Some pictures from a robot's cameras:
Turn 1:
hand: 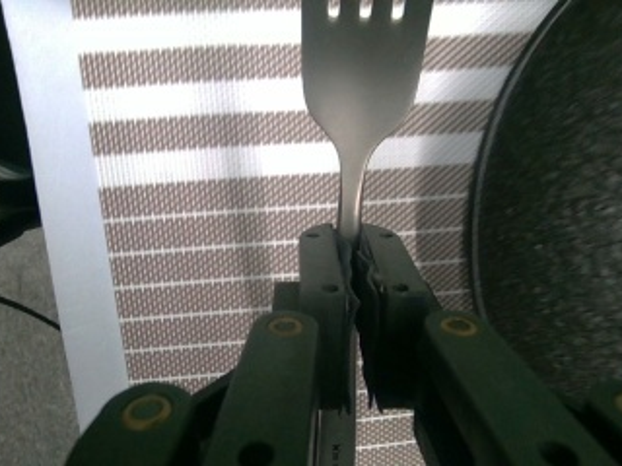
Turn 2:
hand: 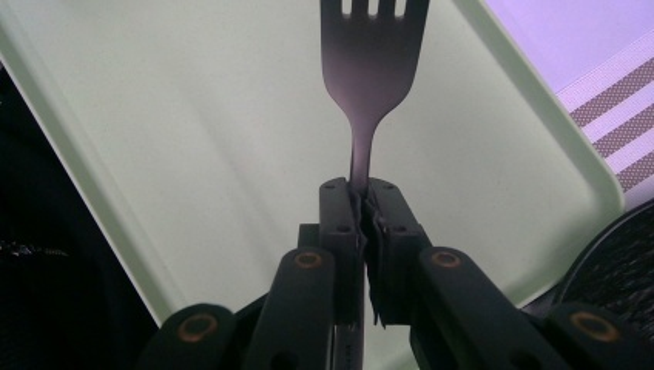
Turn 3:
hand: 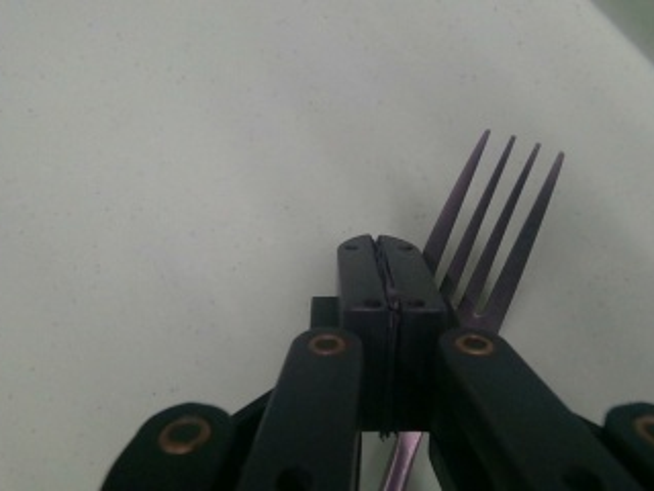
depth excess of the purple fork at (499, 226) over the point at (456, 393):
5 cm.
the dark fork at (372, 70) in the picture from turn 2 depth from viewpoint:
10 cm.
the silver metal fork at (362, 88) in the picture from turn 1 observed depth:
10 cm.
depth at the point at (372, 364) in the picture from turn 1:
8 cm.
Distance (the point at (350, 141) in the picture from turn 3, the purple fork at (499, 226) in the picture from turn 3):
5 cm.
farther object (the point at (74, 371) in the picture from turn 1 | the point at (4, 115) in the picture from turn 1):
The point at (4, 115) in the picture from turn 1.
